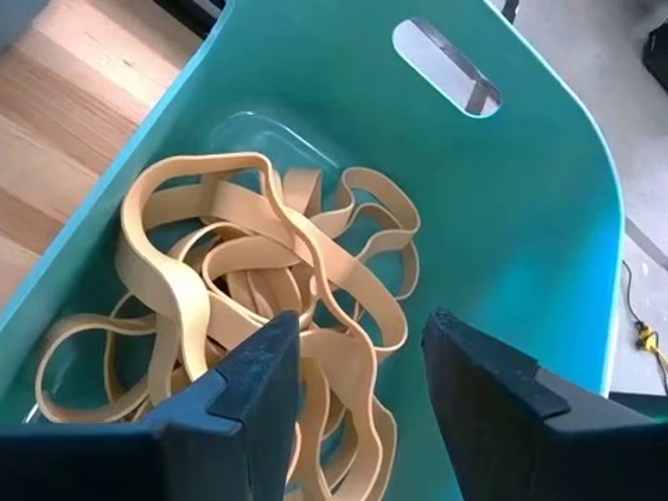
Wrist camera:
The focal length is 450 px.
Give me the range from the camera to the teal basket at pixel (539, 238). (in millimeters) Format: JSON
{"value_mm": 225}
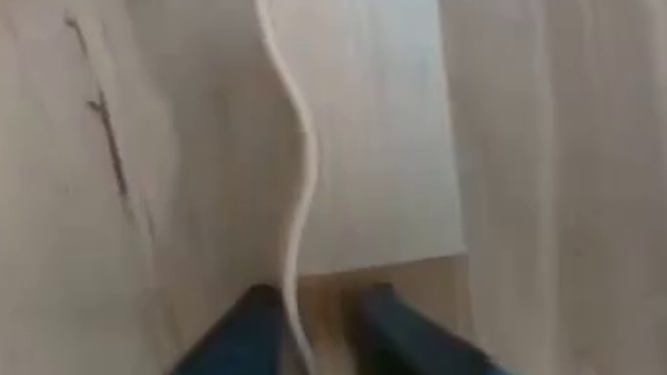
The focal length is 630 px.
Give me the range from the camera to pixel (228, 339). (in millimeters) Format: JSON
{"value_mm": 79}
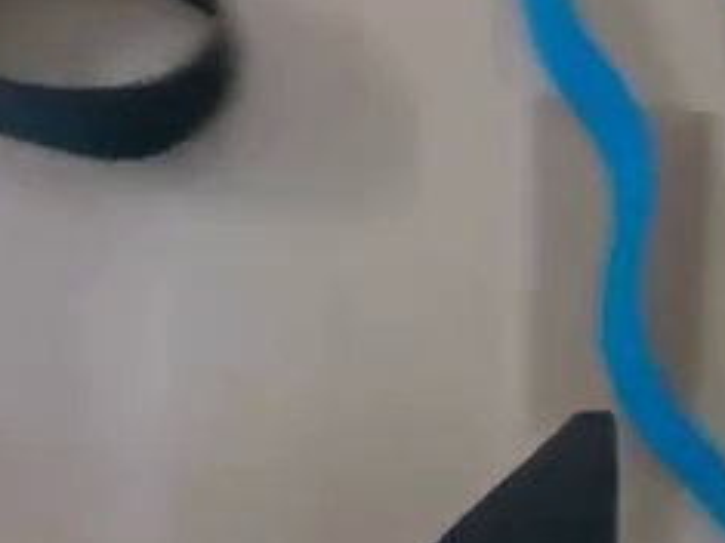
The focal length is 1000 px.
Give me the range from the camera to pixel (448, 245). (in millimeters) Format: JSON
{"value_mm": 153}
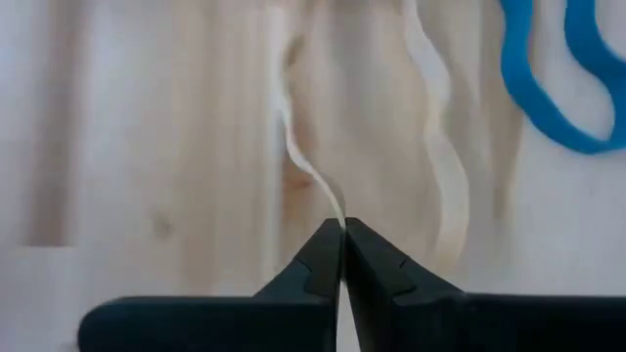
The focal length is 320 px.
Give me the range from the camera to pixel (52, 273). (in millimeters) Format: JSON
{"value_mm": 130}
